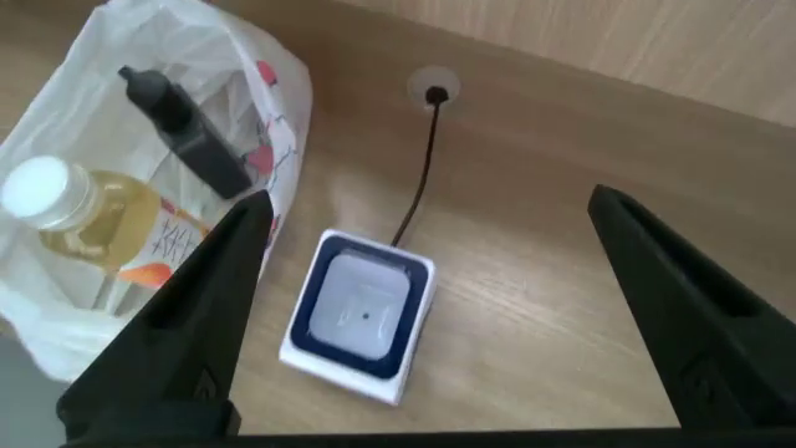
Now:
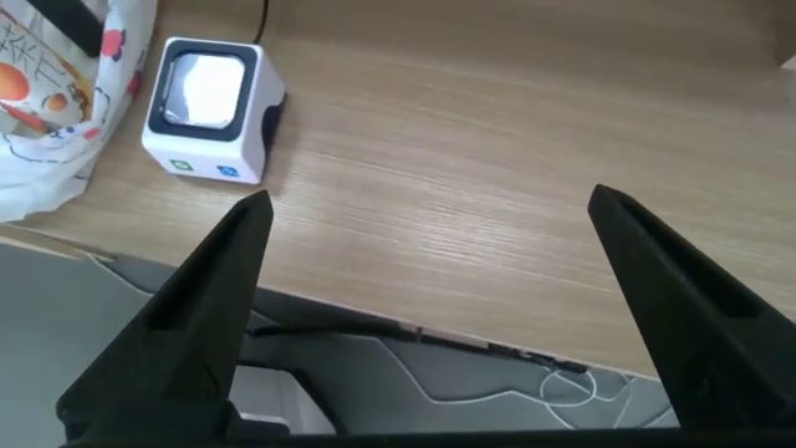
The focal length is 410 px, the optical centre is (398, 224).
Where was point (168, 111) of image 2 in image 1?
[314, 323]
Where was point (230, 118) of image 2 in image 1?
[387, 350]
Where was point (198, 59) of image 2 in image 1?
[357, 262]
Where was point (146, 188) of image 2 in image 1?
[264, 378]
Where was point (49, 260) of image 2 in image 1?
hidden
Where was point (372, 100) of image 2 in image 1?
[536, 311]
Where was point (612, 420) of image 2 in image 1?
out of view
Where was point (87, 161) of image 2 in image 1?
hidden
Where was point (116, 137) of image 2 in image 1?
hidden
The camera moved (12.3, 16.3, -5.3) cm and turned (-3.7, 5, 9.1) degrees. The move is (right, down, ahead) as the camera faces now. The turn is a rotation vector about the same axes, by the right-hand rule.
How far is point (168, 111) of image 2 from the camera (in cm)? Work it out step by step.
Same point in image 1: (314, 323)
Lens distortion: small
With the camera's turn undone = (314, 323) rotated by (3.7, -5, -9.1) degrees = (292, 312)
Shift in y = 312 - 111 = 201 px
Pixels from centre = 312 - 224 = 88 px
Depth = (focal length × move down - pixels from centre × move ahead) / shift = (410 × 16.3 - 88 × (-5.3)) / 201 = (6683 - (-466.4)) / 201 = 7149.4 / 201 = 35.6 cm
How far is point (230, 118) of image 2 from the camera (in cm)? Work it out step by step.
Same point in image 1: (387, 350)
Lens distortion: small
With the camera's turn undone = (387, 350) rotated by (3.7, -5, -9.1) degrees = (369, 325)
Shift in y = 325 - 118 = 207 px
Pixels from centre = 325 - 224 = 101 px
Depth = (focal length × move down - pixels from centre × move ahead) / shift = (410 × 16.3 - 101 × (-5.3)) / 207 = (6683 - (-535.3)) / 207 = 7218.3 / 207 = 34.9 cm
